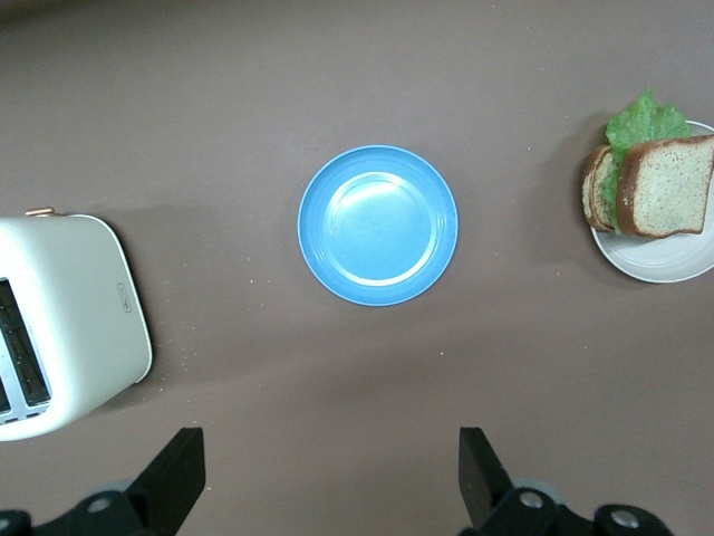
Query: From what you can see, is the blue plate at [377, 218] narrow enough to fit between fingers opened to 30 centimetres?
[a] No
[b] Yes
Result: b
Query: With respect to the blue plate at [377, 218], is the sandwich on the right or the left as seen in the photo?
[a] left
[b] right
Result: b
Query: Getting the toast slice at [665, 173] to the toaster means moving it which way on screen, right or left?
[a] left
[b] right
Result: a
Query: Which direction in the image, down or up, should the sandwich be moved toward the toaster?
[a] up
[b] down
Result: b
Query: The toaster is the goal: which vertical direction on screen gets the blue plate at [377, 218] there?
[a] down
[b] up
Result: a
